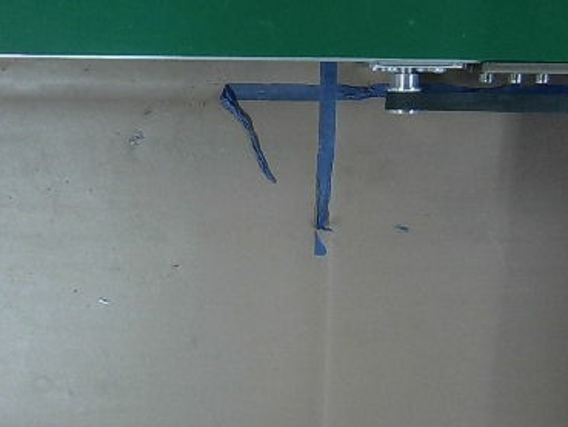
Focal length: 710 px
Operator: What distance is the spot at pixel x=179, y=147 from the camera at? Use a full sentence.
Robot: Relative to the camera, the spot at pixel x=179, y=147 sits at a depth of 441 millimetres.
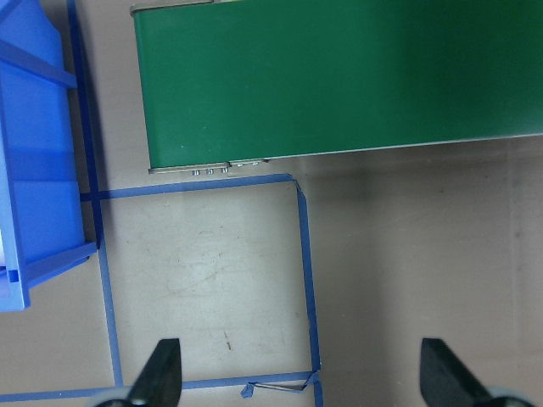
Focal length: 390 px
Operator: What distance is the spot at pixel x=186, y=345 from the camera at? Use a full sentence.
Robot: Relative to the camera, the spot at pixel x=186, y=345 sits at a depth of 470 millimetres.
